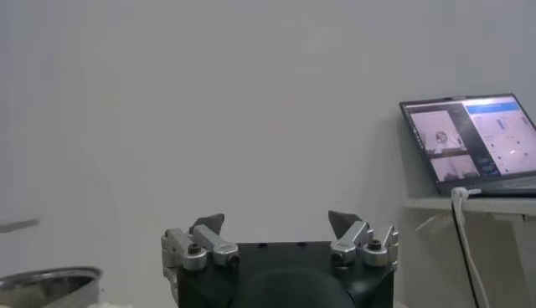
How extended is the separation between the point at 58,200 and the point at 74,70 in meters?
0.290

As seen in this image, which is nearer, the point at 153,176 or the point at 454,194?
the point at 454,194

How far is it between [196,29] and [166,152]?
1.026ft

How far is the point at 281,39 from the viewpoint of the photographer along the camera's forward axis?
28.15 inches

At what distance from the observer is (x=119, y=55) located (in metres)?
0.635

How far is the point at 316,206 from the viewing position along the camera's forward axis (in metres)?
0.696

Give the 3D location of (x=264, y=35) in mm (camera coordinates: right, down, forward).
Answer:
(-14, -317, 706)

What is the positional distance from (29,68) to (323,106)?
26.73 inches

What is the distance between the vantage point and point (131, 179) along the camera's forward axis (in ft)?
2.026

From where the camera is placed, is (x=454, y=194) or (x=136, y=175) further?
(x=136, y=175)

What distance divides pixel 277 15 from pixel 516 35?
0.786 m

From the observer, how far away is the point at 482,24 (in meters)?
0.852

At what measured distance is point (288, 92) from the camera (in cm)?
70.7

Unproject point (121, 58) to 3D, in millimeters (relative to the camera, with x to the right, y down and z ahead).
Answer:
(-345, -234, 635)

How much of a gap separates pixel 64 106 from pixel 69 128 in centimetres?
5.0

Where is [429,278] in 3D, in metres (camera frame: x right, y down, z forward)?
(0.426, 0.319, 0.729)

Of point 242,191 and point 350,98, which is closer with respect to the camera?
point 242,191

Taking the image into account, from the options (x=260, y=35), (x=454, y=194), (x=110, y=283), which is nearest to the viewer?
(x=454, y=194)

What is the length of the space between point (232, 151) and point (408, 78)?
546 millimetres

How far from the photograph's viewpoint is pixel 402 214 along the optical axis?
737mm

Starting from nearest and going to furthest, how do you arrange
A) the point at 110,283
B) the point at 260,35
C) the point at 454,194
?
the point at 454,194
the point at 110,283
the point at 260,35

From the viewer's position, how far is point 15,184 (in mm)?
570

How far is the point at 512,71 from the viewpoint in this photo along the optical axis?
86.1 centimetres
